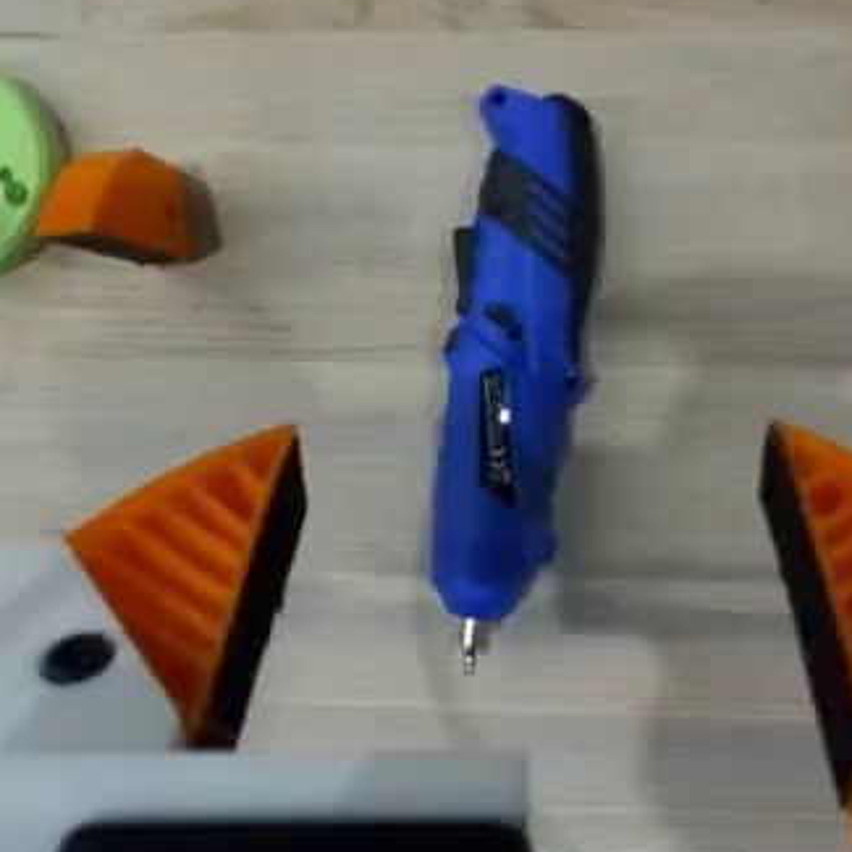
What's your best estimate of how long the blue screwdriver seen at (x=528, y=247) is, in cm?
~22.0cm
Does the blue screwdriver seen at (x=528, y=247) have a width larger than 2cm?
yes
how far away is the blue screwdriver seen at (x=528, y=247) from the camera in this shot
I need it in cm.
~35.7cm
